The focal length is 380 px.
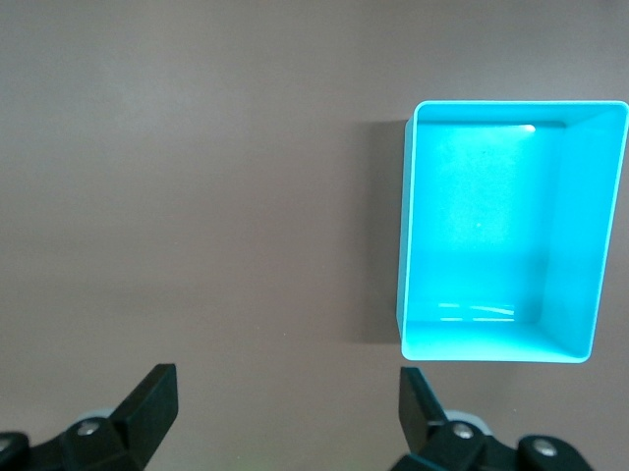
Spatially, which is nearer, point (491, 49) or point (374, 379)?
point (491, 49)

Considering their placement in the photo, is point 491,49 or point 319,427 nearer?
point 491,49

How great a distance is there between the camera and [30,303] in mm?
601

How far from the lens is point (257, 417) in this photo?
2.056ft

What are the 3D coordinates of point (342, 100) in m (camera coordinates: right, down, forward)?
(0.036, -0.189, 0.526)

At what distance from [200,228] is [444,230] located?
1.182 feet

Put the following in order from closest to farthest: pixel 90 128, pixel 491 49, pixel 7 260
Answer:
1. pixel 491 49
2. pixel 90 128
3. pixel 7 260

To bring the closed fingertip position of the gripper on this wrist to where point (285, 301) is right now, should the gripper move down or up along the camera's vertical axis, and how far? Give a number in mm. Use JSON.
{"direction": "down", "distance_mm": 40}

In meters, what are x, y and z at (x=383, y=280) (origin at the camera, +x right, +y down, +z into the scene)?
(0.101, 0.065, 0.573)

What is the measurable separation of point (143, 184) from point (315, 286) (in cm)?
29.6

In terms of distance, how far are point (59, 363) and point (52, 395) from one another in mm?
63

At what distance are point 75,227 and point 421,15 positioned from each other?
0.584 m

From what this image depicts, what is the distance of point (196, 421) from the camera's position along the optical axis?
2.074 ft

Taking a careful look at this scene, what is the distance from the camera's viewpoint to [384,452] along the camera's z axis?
0.631 meters

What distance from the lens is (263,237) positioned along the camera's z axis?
0.567 metres

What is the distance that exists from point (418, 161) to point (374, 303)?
0.724 feet

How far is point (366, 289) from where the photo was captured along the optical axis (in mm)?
577

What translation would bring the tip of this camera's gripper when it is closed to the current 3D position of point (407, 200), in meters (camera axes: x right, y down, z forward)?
(0.125, -0.106, 0.315)

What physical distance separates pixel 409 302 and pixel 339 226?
160 millimetres

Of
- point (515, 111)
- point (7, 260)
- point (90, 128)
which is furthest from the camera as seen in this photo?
point (7, 260)

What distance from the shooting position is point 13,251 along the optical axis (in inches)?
23.03

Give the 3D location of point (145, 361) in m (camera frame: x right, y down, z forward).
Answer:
(-0.278, 0.203, 0.614)

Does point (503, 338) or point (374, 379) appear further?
point (374, 379)

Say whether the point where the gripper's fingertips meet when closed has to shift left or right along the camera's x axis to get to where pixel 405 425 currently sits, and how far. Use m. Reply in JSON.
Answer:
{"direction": "right", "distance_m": 0.043}

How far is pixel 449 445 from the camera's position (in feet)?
0.322

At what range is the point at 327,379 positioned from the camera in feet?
1.997

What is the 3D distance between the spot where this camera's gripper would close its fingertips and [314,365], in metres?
0.464
